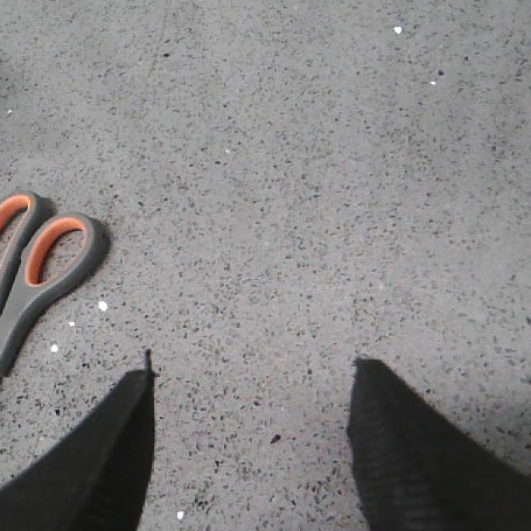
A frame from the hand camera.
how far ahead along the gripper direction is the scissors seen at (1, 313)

About 172 mm along the axis.

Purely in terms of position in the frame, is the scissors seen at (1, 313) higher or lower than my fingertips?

The scissors seen at (1, 313) is higher in the frame.

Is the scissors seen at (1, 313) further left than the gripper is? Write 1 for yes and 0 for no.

1

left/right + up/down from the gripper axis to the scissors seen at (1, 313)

Go 129 mm left and 64 mm down.

